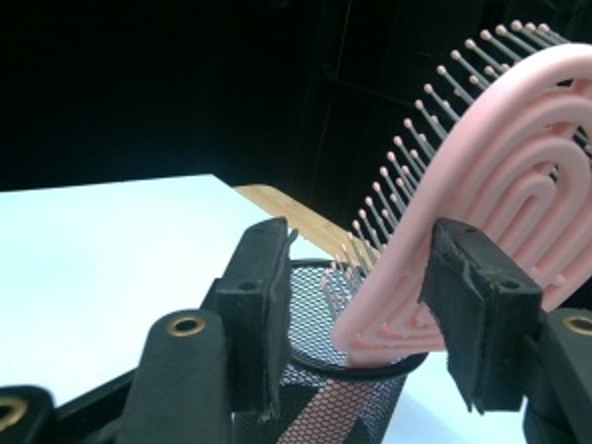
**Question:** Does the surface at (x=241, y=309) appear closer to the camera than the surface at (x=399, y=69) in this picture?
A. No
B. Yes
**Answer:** B.

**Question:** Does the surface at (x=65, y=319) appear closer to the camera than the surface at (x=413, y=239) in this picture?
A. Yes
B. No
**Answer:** B.

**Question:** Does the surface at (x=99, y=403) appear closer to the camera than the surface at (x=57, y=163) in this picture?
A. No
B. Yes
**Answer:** B.

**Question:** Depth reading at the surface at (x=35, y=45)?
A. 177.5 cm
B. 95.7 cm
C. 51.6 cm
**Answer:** B.

